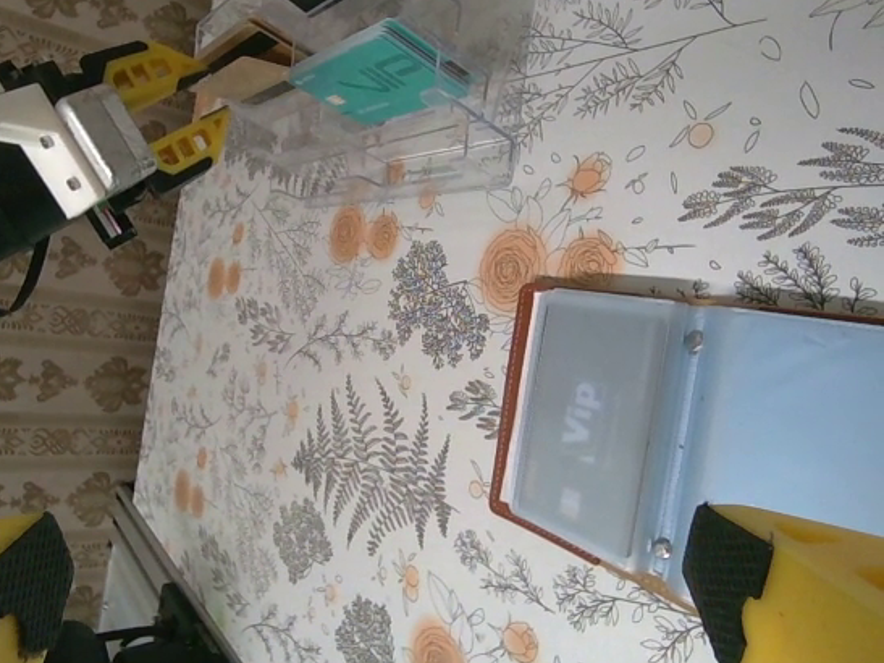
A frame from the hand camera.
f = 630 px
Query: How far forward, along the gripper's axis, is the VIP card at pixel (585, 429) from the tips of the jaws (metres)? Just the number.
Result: 0.127
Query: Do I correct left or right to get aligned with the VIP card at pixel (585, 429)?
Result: right
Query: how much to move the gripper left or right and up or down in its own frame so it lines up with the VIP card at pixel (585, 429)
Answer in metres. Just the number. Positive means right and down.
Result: 0.082, 0.075
